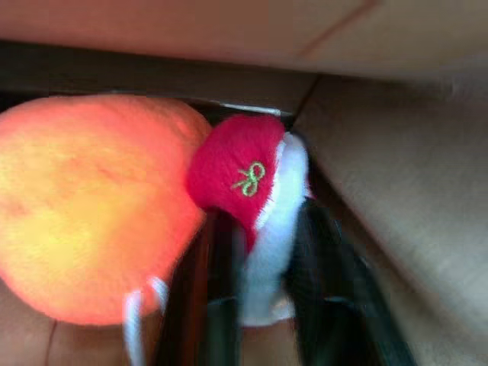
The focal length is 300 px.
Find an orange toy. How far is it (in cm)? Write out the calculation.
Location: (101, 219)
Edges: (104, 96), (104, 324)
Size in the image = 324 - 96 = 228 px
Actual size: about 7.6 cm
Distance from the camera = focal length * actual size / size in the image = 300 * 7.6 / 228 = 10.0 cm
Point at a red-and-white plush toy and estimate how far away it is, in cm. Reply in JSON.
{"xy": [248, 171], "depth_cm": 8.3}
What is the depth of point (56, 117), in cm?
9.6
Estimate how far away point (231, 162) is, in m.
0.085
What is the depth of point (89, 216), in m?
0.093
